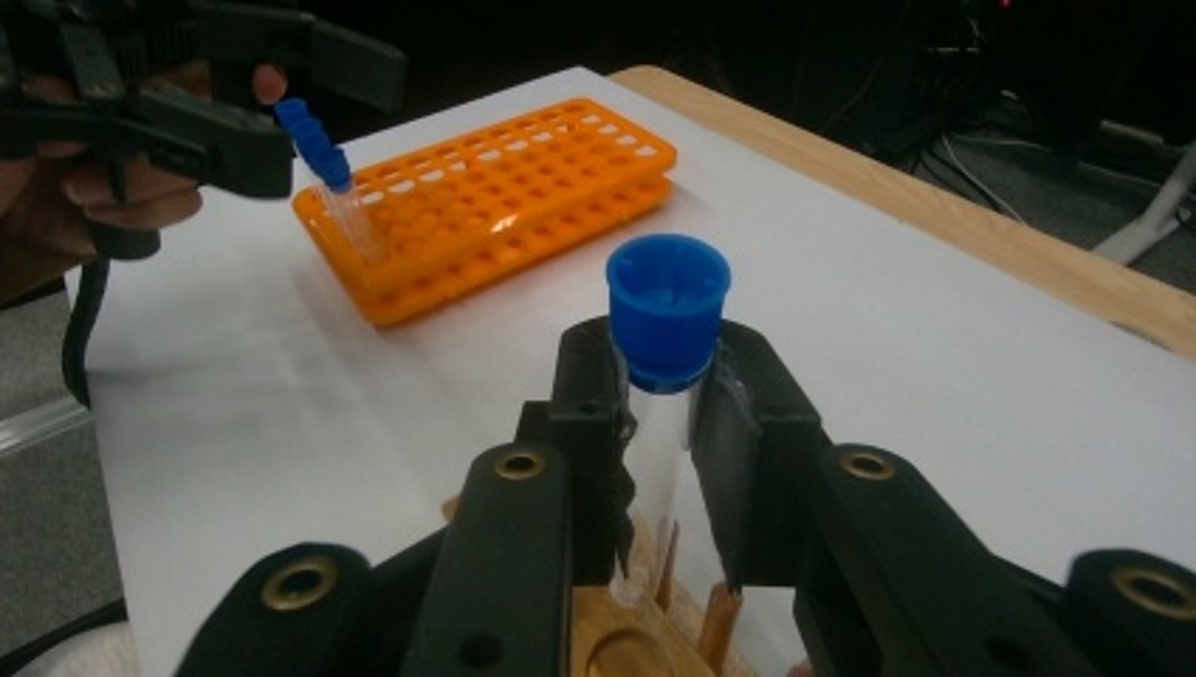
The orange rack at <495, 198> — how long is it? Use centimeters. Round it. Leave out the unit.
24
